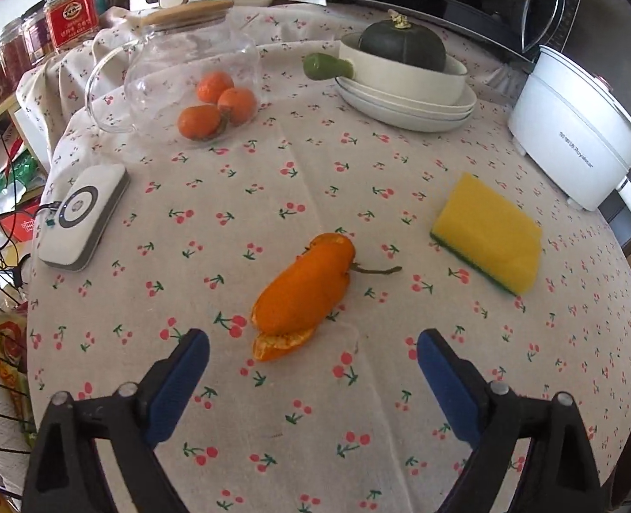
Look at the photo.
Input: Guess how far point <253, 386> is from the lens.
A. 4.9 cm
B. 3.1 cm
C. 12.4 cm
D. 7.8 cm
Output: C
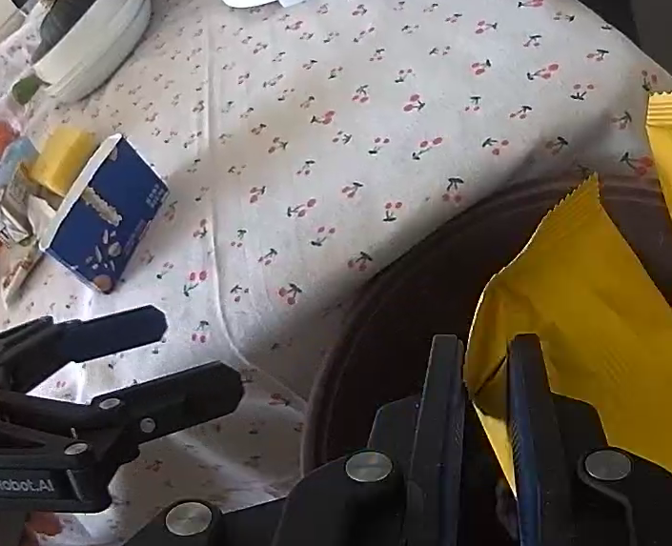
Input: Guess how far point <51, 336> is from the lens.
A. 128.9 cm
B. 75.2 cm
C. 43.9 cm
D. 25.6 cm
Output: D
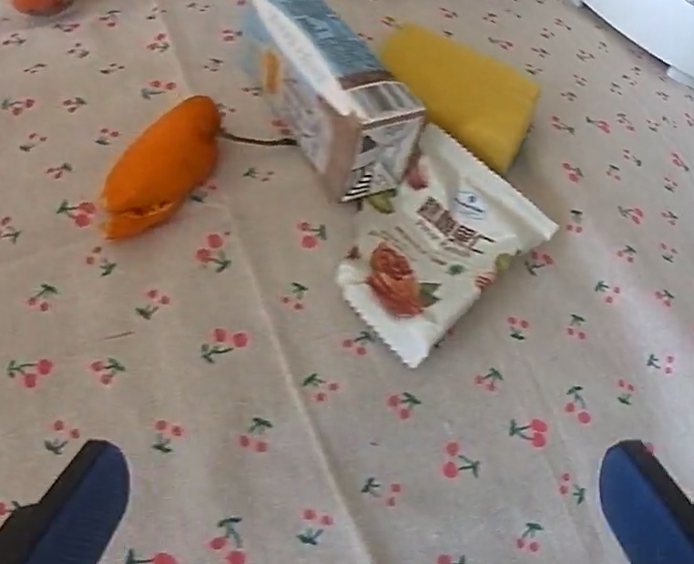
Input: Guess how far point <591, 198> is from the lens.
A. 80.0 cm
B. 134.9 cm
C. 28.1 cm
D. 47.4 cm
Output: C
